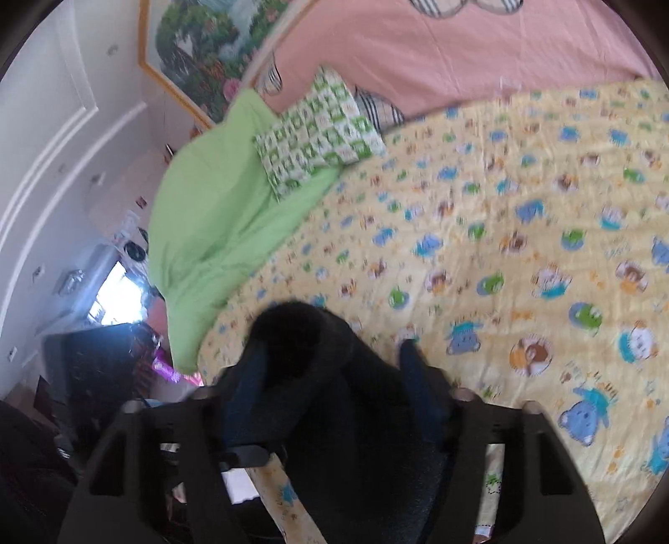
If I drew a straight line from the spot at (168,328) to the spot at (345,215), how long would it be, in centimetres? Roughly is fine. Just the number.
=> 64
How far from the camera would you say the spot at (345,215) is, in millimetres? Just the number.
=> 477
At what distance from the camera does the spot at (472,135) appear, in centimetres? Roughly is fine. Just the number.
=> 32
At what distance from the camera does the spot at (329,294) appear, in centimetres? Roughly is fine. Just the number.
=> 37
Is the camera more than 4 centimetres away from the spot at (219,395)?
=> Yep.
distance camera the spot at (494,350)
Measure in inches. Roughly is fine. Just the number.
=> 6
